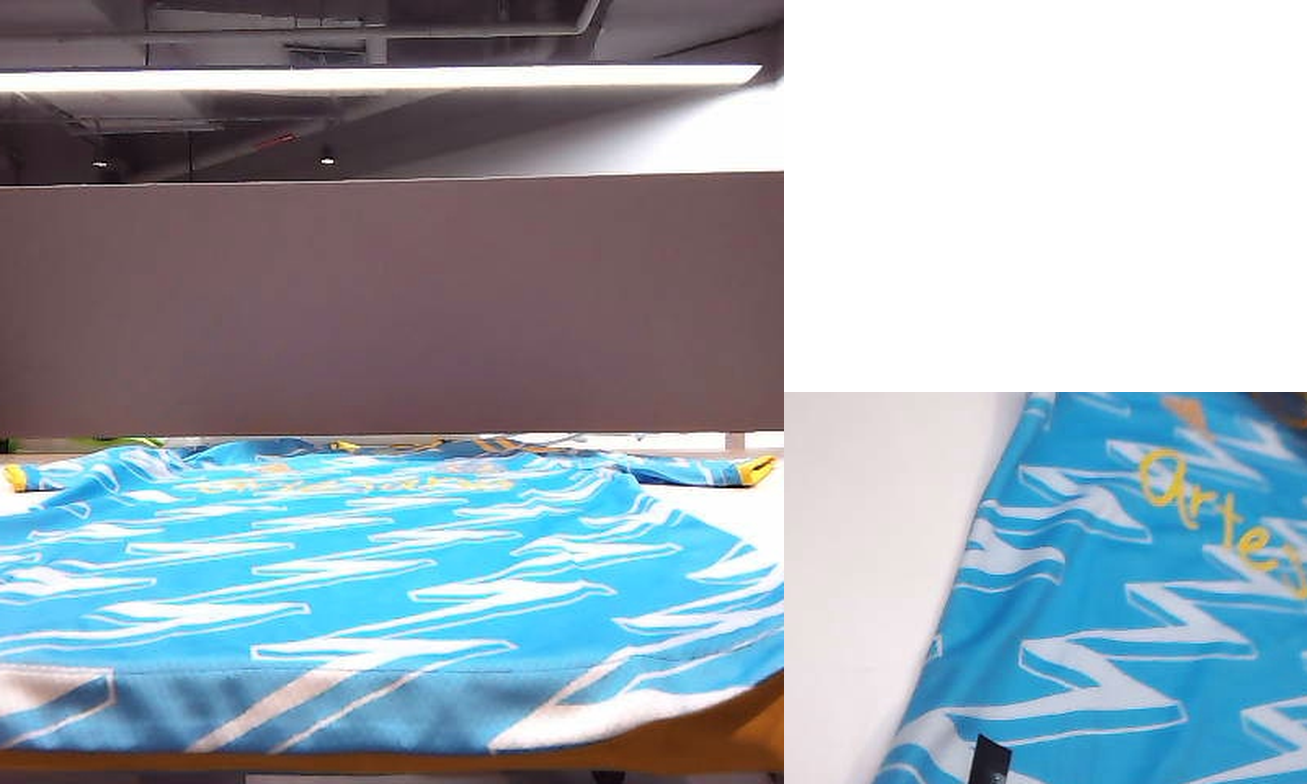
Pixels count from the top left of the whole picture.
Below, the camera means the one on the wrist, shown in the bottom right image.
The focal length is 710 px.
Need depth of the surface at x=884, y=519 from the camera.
approximately 0.313 m
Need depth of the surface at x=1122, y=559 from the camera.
approximately 0.384 m
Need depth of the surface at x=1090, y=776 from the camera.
approximately 0.288 m
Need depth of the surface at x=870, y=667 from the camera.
approximately 0.264 m
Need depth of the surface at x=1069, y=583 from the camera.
approximately 0.347 m
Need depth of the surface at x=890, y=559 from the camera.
approximately 0.302 m
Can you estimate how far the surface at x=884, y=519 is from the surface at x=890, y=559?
approximately 0.022 m
